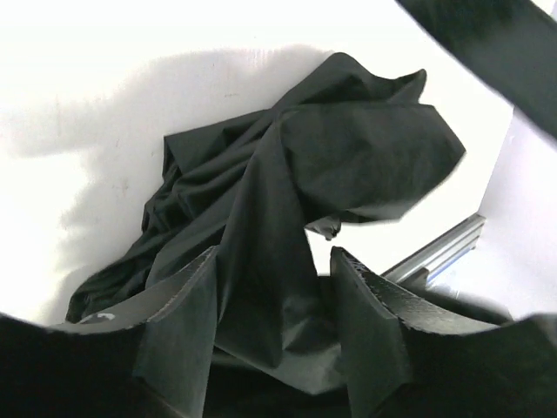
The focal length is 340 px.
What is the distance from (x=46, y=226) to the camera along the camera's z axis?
18.4 centimetres

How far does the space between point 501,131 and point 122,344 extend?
63.3cm

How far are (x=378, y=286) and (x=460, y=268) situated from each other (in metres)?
0.709

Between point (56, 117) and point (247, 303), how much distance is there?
0.410ft

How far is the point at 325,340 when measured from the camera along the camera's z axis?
0.472ft

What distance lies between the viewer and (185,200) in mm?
187

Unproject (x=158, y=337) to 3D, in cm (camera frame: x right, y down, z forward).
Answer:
(-2.5, 2.7, 7.6)

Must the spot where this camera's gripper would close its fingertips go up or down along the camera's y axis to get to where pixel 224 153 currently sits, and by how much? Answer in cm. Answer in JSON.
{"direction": "up", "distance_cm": 5.3}

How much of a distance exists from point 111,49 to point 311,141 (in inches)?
4.21

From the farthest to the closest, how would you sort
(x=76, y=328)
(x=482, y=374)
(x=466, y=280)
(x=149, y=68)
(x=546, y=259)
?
(x=466, y=280) > (x=546, y=259) > (x=149, y=68) > (x=76, y=328) > (x=482, y=374)

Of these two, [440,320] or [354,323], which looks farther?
[354,323]

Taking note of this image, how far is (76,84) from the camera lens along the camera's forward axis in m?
0.161

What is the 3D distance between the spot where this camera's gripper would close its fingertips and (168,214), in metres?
0.079

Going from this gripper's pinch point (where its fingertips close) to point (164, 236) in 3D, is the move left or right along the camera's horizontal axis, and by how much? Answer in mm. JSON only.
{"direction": "left", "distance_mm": 62}

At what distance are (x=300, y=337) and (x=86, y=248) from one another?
13.9cm

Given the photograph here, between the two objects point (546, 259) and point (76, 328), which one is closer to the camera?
point (76, 328)

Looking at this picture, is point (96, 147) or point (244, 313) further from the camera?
point (96, 147)

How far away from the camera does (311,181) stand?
134mm

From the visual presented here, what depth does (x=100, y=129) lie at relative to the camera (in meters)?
0.177

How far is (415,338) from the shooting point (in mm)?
60

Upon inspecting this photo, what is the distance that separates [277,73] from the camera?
0.230 m

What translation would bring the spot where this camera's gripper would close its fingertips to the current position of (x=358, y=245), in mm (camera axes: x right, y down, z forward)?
(101, 17, 252)

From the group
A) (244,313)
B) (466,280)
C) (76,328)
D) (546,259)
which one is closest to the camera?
(76,328)

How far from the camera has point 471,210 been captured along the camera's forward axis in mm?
605

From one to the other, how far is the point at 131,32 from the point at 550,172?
65.4cm

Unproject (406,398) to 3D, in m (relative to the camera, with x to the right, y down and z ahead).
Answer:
(0.027, 0.037, 0.069)

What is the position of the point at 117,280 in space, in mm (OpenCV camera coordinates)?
(-90, 38, 201)
